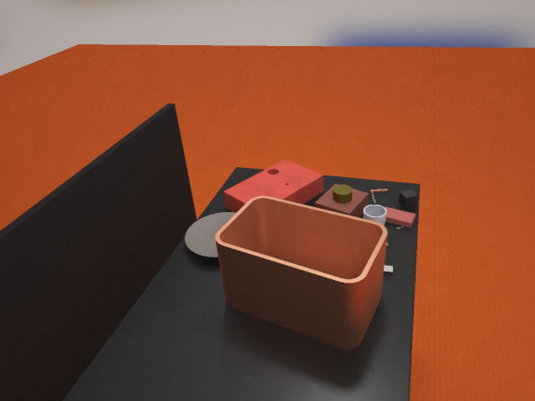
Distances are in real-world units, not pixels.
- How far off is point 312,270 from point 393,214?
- about 41 cm
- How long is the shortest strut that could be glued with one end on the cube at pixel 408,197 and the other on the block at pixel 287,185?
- about 19 cm
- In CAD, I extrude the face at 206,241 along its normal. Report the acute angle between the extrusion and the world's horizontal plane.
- about 89 deg
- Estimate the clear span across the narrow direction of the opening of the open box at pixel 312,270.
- about 15 cm
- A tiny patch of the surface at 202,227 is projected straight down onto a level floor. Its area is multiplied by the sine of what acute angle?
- about 62 deg
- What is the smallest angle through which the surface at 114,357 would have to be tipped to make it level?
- about 0 deg
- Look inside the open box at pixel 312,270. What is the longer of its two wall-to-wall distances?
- about 26 cm
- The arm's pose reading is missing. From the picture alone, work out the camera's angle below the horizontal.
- about 33 deg
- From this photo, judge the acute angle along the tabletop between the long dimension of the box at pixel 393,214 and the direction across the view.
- about 31 deg
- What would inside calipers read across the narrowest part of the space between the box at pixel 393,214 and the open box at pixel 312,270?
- about 21 cm
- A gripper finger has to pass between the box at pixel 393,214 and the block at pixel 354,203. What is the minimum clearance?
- about 4 cm
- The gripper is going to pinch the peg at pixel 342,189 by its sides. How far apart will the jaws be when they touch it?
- about 4 cm
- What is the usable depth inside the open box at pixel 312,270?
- about 14 cm
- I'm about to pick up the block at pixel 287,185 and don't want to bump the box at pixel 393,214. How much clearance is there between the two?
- about 17 cm
